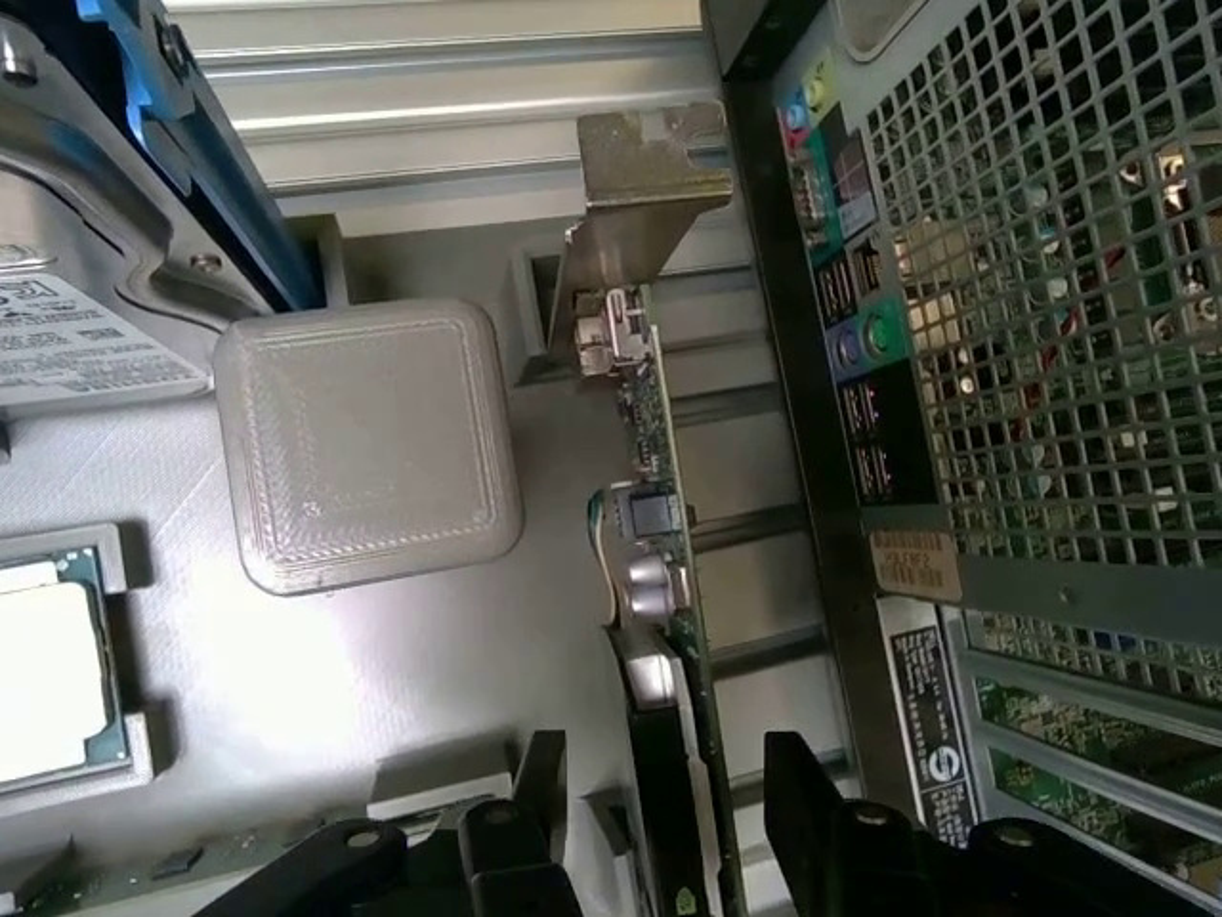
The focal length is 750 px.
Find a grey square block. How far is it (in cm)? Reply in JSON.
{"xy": [373, 440], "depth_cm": 7.3}
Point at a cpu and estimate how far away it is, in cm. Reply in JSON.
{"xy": [48, 658], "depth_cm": 17.6}
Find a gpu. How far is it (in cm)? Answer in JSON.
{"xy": [657, 516], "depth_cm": 13.6}
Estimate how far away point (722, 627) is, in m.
0.228
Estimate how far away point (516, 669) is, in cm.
21.0
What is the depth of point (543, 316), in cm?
18.5
